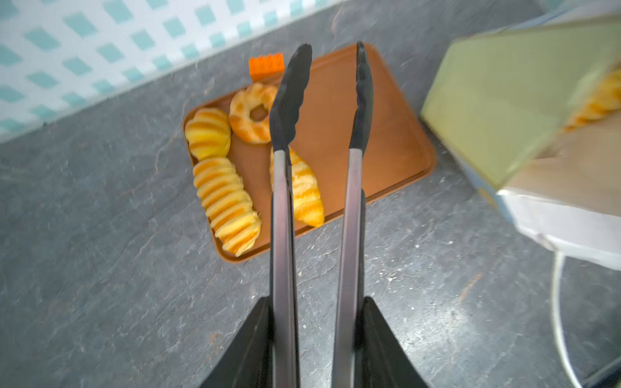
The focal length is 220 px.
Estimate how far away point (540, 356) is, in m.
0.30
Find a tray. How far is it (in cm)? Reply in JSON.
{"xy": [399, 156], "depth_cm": 37.1}
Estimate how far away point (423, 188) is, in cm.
36.1
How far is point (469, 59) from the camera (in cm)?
27.3
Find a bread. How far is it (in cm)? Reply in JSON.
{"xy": [251, 131], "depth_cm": 35.8}
